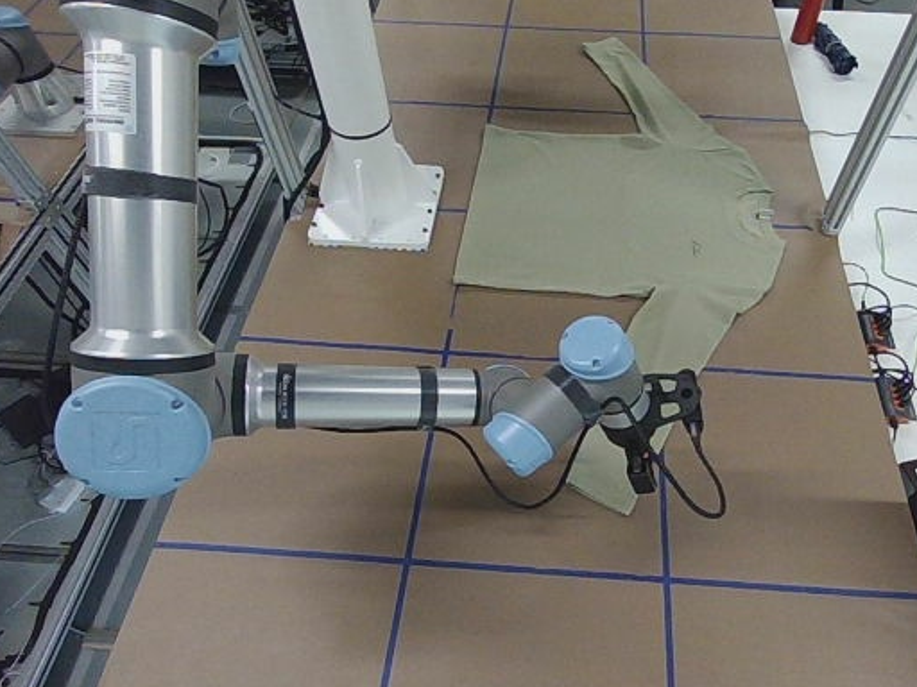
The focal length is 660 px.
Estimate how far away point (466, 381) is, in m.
0.824
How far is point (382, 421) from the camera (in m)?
0.796
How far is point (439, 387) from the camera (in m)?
0.808
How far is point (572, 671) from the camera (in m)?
0.932
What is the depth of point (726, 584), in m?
1.004
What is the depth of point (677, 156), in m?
1.592
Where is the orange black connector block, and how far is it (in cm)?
(878, 331), 137.6 cm
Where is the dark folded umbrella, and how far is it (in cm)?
(840, 59), 197.0 cm
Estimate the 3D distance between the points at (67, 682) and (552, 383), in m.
1.744
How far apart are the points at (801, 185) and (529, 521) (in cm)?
104.0
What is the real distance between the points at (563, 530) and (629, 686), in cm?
24.4
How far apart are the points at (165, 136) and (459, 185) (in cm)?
101.2
